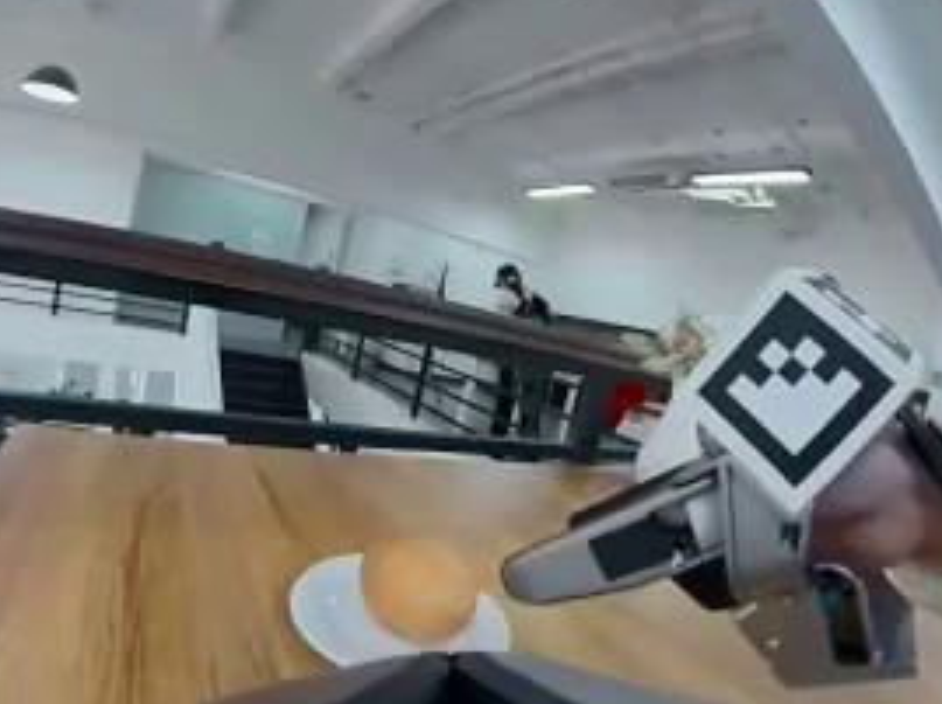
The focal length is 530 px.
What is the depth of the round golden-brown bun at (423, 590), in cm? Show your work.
True size ≈ 7.3 cm
Edges: (362, 590), (478, 590)
Apparent size = 478 - 362 = 116 px
Depth = focal length × true size / apparent size = 530 × 7.3 / 116 = 33.4 cm
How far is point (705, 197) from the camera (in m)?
4.787
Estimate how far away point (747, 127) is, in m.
4.139
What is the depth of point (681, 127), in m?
4.590
